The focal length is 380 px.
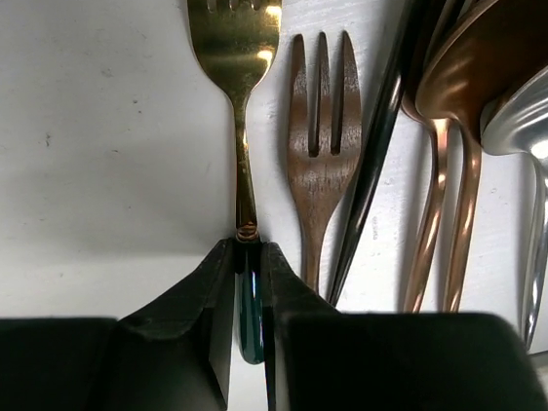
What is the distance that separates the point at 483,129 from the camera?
0.394 feet

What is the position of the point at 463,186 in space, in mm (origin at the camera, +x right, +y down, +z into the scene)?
(72, -7, 147)

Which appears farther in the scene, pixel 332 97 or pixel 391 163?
pixel 391 163

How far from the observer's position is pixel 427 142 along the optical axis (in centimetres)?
13.4

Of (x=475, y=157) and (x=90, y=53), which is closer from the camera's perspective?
(x=90, y=53)

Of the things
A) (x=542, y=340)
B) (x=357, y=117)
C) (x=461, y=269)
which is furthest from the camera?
(x=542, y=340)

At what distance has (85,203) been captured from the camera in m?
0.126

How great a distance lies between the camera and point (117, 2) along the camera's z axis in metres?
0.093

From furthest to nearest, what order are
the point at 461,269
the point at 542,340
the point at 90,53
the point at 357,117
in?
1. the point at 542,340
2. the point at 461,269
3. the point at 357,117
4. the point at 90,53

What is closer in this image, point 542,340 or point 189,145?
point 189,145

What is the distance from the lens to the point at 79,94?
105mm

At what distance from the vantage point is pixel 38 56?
9.7 centimetres

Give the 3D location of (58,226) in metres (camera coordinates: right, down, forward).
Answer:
(-0.075, 0.007, 0.130)

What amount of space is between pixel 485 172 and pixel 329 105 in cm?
7.3

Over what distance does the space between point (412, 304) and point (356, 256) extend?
0.153 ft

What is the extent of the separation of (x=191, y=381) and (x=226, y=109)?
0.079 metres

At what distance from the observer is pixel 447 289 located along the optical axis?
0.187m

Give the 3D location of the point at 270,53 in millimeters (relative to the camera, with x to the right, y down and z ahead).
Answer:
(-1, -41, 104)

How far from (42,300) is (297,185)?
113mm

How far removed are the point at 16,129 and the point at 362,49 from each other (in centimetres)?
10.3

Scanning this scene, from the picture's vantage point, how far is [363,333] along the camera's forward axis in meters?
0.033

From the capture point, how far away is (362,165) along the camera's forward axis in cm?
13.4

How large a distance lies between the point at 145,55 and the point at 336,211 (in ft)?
0.282
